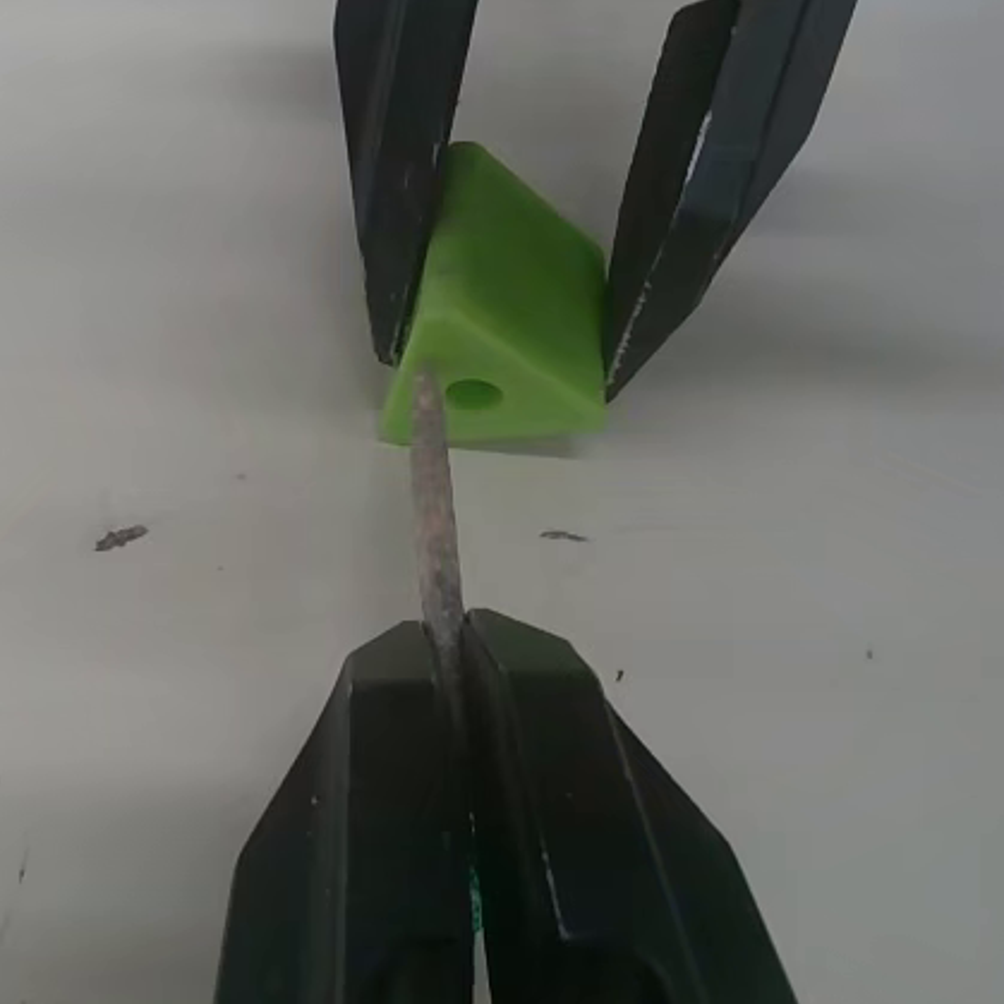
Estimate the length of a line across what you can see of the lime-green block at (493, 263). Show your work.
Actual size ≈ 3.9 cm
Opposite edges: (493, 159), (493, 439)
Size in the image = 439 − 159 = 280 px
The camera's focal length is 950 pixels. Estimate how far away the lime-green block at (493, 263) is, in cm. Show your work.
Distance from the camera = focal length × actual size / size in the image = 950 × 3.9 / 280 = 13.2 cm
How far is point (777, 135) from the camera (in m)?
0.105
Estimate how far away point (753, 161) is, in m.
0.106
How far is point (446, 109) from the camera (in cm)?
11.3
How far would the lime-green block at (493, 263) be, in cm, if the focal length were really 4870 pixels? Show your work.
Distance from the camera = focal length × actual size / size in the image = 4870 × 3.9 / 280 = 67.8 cm
